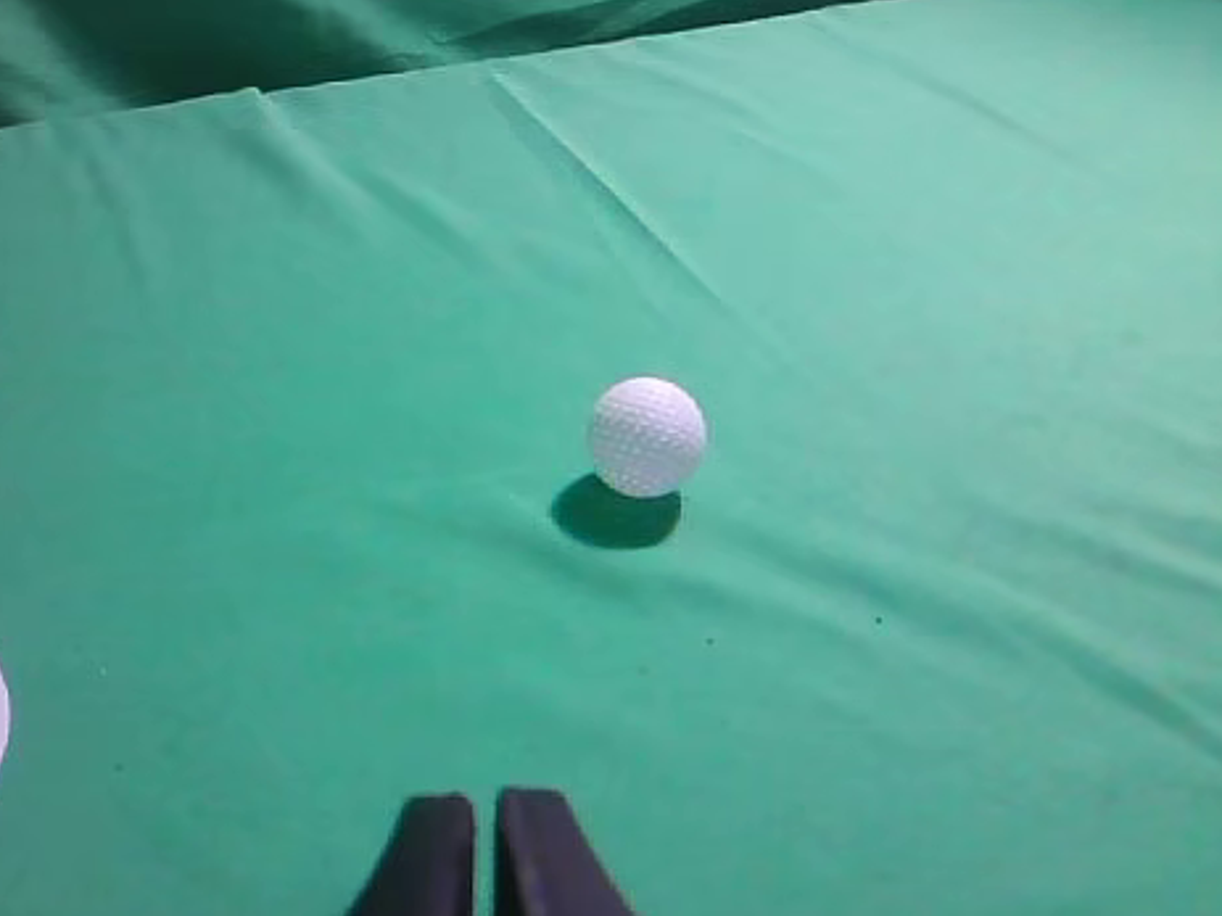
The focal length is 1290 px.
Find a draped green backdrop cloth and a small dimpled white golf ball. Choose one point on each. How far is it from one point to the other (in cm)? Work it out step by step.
Draped green backdrop cloth: pixel (199, 394), depth ≈ 49.4 cm
Small dimpled white golf ball: pixel (645, 423), depth ≈ 41.8 cm
Offset in the image plane ≈ 16.0 cm
Depth offset = 49.4 − 41.8 = 7.6 cm
Straight-line distance = √(offset in the image plane² + depth offset²) = √(16.0² + 7.6²) = 17.7 cm
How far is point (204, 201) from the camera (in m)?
0.615
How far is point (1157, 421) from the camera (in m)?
0.478
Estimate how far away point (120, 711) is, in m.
0.371
